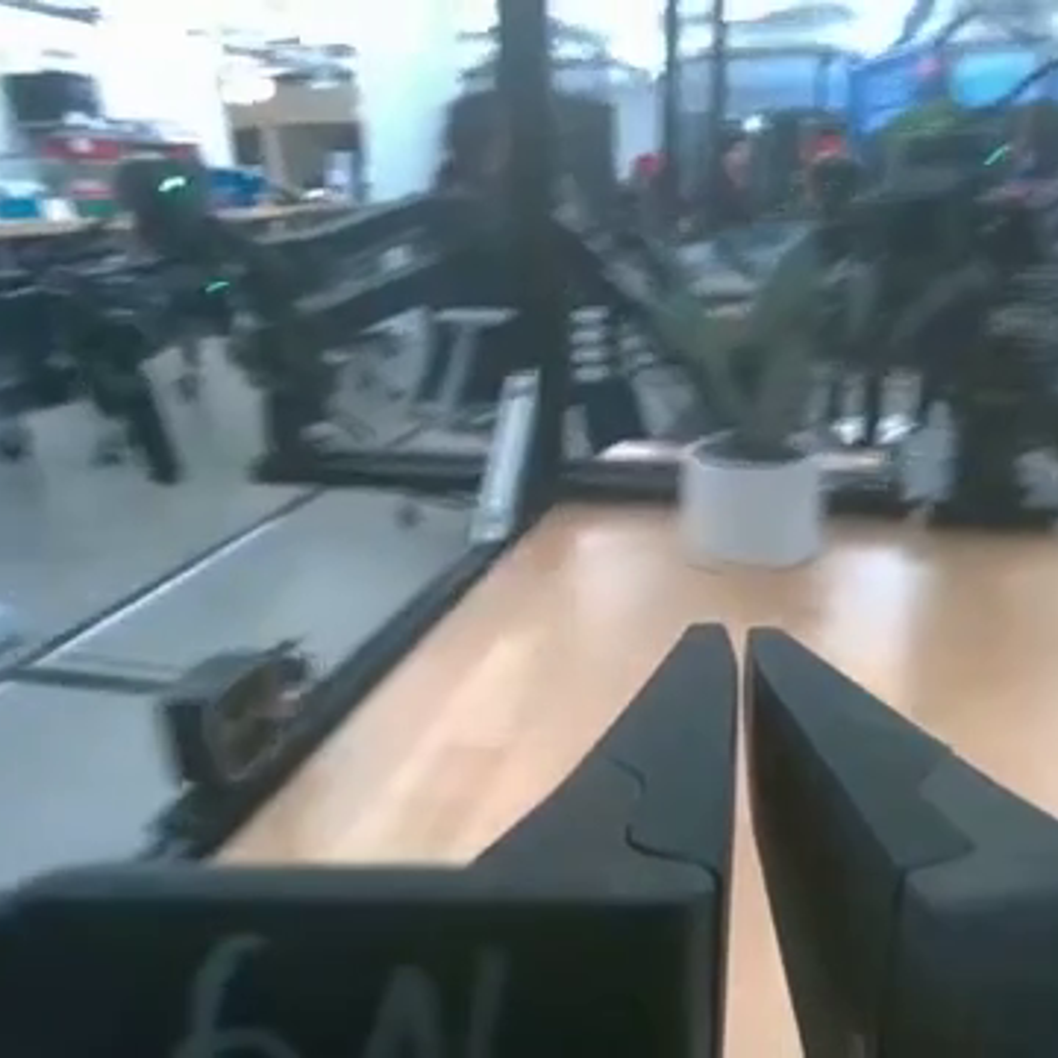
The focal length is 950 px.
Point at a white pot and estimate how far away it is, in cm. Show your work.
Pixel: (750, 501)
Edge pixels: (680, 501), (821, 501)
Apparent size = 821 - 680 = 141 px
True size: about 10.2 cm
Distance from the camera = focal length * true size / apparent size = 950 * 10.2 / 141 = 68.7 cm
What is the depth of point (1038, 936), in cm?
4.4
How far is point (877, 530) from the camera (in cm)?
73.2
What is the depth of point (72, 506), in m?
3.324
